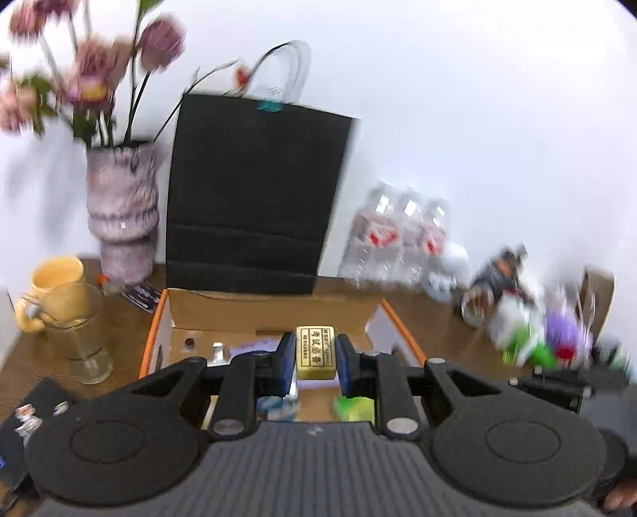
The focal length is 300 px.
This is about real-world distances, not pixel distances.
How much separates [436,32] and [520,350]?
651 mm

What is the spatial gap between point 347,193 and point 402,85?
0.239 m

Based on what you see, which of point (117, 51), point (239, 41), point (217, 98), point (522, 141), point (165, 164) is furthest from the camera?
point (522, 141)

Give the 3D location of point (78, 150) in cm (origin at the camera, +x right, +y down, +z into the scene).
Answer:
(-45.8, -22.6, 40.3)

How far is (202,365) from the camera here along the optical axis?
0.288 ft

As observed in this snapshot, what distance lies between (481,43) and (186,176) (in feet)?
2.067

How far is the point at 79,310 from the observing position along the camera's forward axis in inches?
10.63

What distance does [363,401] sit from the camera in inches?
13.32

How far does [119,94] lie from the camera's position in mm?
369

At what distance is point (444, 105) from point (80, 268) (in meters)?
0.701

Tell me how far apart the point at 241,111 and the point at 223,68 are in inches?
5.35

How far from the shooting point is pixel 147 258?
470mm

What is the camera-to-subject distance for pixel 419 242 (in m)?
0.597

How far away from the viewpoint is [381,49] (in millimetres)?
417

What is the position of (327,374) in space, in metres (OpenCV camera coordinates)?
(0.005, 0.046, 0.123)

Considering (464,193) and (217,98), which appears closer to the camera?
(217,98)

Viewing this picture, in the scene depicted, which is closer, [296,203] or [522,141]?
[296,203]

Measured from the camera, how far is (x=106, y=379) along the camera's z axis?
28.6 centimetres

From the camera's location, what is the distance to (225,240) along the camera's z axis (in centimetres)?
44.2

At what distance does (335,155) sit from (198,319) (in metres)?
0.305

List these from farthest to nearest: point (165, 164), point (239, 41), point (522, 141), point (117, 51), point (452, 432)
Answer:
point (522, 141) → point (165, 164) → point (239, 41) → point (117, 51) → point (452, 432)

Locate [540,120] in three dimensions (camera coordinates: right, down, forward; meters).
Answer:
(0.551, -0.363, 0.510)

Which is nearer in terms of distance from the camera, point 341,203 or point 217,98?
point 217,98
